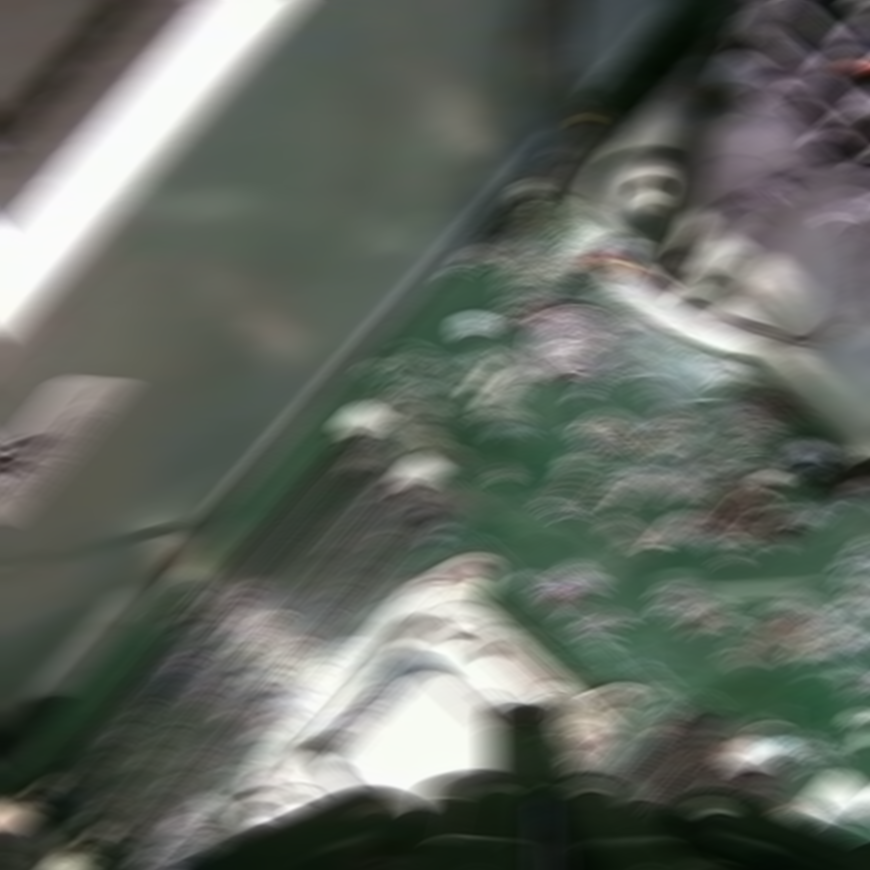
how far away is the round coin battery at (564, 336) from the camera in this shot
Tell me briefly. Approximately 199 millimetres.
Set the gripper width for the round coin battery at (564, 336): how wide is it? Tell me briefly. My estimate is 22 millimetres.
